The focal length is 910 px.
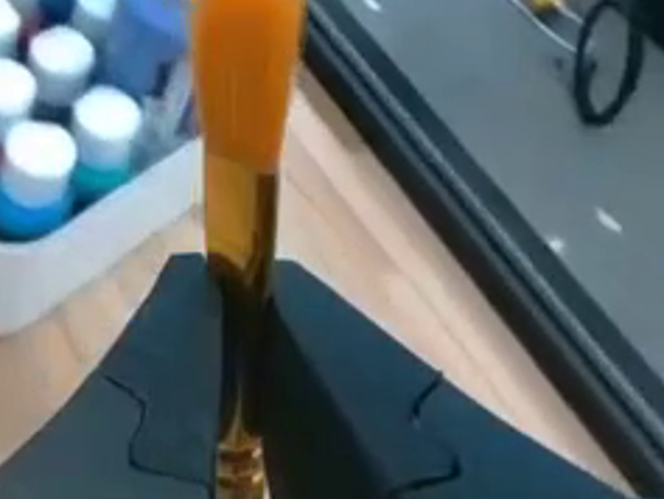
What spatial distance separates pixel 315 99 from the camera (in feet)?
1.85

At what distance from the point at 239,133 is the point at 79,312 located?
34.4 cm

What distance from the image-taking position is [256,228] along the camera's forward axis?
9.5cm

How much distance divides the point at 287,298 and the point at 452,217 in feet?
1.45

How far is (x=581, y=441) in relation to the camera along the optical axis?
1.596 ft

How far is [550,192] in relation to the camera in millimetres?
1988

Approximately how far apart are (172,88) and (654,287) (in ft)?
5.64

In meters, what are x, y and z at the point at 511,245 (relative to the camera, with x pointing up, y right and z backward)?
(0.003, 0.095, -0.528)

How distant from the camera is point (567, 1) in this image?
95.77 inches

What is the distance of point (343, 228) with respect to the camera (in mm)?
509

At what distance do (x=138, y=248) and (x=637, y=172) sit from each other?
1.86 meters

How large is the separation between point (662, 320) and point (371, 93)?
4.804ft

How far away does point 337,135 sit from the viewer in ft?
1.81

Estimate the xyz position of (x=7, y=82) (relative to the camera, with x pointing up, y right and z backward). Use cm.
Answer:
(6.5, -12.7, -33.7)

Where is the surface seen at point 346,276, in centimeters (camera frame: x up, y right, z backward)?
(-1.3, 0.5, -48.9)

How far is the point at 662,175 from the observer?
217.3 centimetres

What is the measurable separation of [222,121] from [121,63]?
0.923ft

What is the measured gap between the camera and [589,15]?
90.95 inches
